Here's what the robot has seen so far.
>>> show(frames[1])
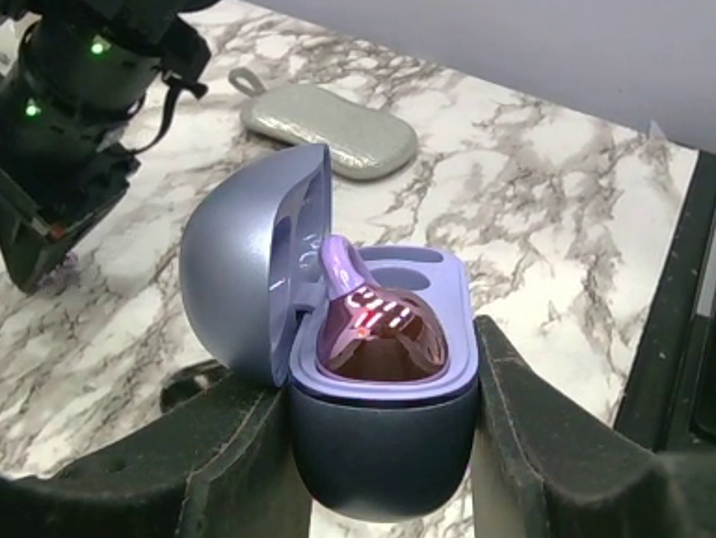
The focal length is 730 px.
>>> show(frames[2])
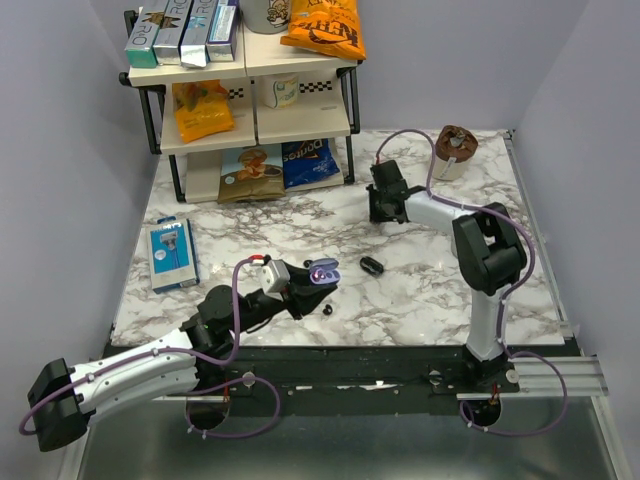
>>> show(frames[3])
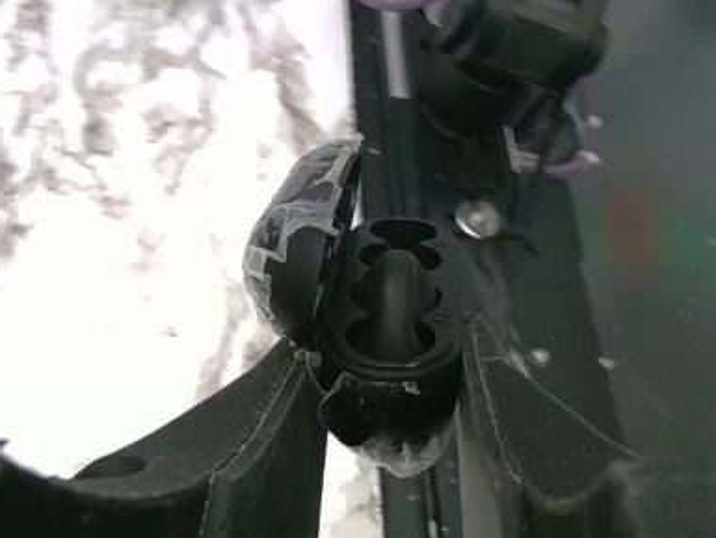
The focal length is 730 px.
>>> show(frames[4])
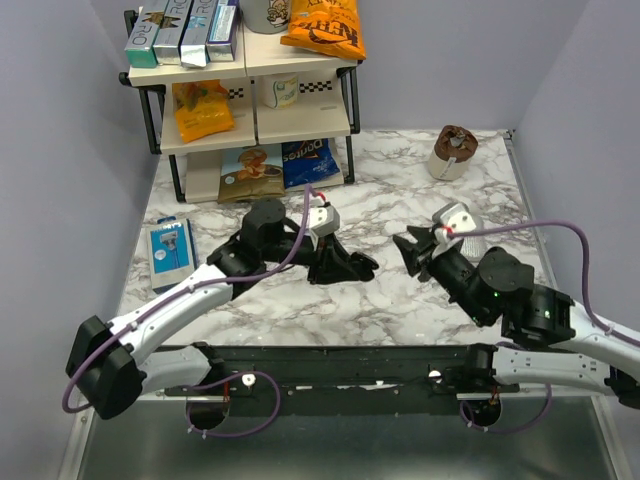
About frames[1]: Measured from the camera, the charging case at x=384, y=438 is 3.8 in away.
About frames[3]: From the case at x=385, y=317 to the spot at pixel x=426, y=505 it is 11.7 in.
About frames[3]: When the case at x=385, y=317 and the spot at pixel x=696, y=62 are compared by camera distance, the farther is the spot at pixel x=696, y=62.
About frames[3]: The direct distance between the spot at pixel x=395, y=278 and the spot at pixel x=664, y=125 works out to 20.8 in.
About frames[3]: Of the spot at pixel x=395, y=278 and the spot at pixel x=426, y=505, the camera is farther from the spot at pixel x=426, y=505.
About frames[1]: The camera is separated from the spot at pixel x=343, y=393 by 3.7 in.
